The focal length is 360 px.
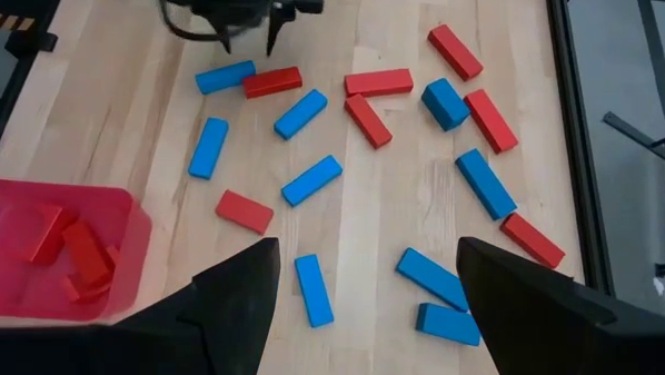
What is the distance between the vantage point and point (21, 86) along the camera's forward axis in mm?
460

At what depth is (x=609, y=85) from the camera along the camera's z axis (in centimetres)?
156.5

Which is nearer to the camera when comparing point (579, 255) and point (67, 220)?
point (67, 220)

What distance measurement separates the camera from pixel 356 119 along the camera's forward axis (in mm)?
467

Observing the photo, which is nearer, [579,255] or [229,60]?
[579,255]

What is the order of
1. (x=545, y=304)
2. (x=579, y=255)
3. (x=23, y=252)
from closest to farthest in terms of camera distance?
(x=545, y=304) < (x=23, y=252) < (x=579, y=255)

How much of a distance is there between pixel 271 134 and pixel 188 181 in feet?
0.384

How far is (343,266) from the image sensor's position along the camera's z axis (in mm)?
412

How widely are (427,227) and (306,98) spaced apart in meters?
0.223

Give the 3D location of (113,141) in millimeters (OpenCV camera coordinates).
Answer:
(-269, -56, 443)

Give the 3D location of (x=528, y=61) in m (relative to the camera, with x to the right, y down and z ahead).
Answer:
(0.291, -0.186, 0.525)

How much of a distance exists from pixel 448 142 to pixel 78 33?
523 mm

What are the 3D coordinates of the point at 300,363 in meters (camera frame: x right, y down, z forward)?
(-0.034, 0.186, 0.376)

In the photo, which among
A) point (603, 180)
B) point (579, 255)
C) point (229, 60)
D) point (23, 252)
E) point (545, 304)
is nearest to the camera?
point (545, 304)

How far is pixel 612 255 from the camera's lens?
4.272ft

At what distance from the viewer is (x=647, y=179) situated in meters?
1.417

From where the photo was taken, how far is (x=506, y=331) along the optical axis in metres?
0.080

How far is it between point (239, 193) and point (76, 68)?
282 millimetres

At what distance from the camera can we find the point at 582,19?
168.5 centimetres

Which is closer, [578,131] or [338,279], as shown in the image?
[338,279]

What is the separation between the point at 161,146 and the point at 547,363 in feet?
1.518

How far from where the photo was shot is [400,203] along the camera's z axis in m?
0.441

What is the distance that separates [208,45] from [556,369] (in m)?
0.536
